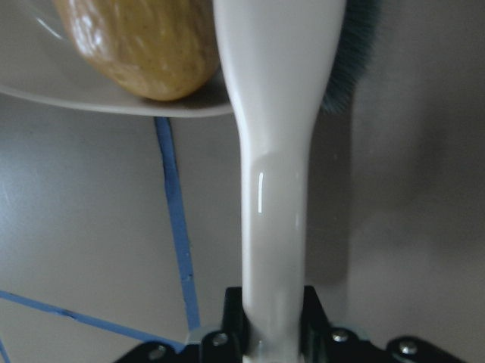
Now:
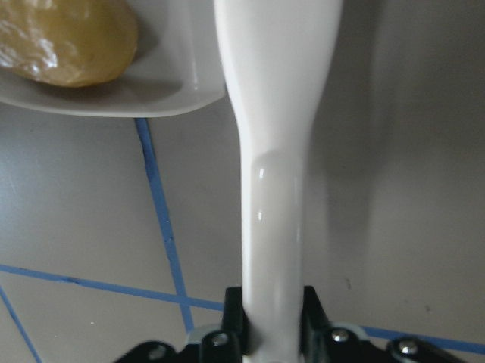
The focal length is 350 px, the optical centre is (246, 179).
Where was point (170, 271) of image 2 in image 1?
[184, 315]
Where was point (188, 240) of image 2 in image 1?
[209, 280]
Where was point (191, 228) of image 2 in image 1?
[215, 265]
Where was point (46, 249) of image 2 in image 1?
[40, 274]
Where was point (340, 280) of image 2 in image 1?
hidden
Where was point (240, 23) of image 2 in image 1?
moved
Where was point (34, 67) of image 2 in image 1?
moved
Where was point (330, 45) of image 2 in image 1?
moved
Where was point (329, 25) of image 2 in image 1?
moved
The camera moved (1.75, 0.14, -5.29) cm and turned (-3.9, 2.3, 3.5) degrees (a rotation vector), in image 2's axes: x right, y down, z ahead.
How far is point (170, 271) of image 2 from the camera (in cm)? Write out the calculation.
In image 1: (184, 315)
Lens distortion: small
With the camera's turn undone = (184, 315) rotated by (3.9, -2.3, -3.5) degrees = (179, 293)
Disparity in y = 293 − 271 = 22 px
Pixels from centre = 293 − 179 = 114 px
Depth = (focal length × move down − pixels from centre × move ahead) ÷ disparity = (350 × 0.14 − 114 × (-5.29)) ÷ 22 = (49 − (-603.06)) ÷ 22 = 652.06 ÷ 22 = 29.6 cm
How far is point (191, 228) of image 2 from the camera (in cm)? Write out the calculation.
In image 1: (215, 265)
Lens distortion: small
With the camera's turn undone = (215, 265) rotated by (3.9, -2.3, -3.5) degrees = (206, 243)
Disparity in x = 206 − 191 = 15 px
Pixels from centre = 206 − 246 = -40 px
Depth = (focal length × move right − pixels from centre × move ahead) ÷ disparity = (350 × 1.75 − (-40) × (-5.29)) ÷ 15 = (612.5 − 211.6) ÷ 15 = 400.9 ÷ 15 = 26.7 cm
